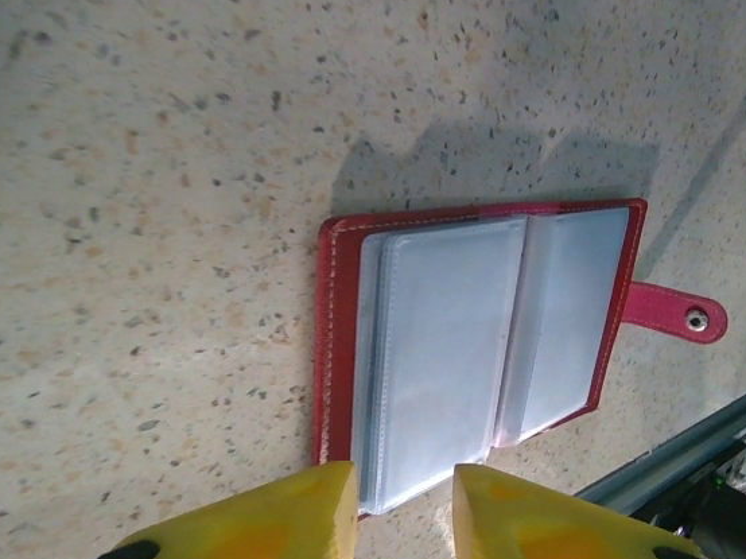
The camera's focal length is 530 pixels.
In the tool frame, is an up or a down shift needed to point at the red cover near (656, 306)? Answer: down
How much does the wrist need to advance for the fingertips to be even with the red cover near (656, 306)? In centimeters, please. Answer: 15.0
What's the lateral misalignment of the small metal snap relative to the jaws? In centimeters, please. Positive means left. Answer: -13.0
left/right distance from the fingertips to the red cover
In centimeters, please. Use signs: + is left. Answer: -11.7
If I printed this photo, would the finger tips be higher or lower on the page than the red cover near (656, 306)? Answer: lower
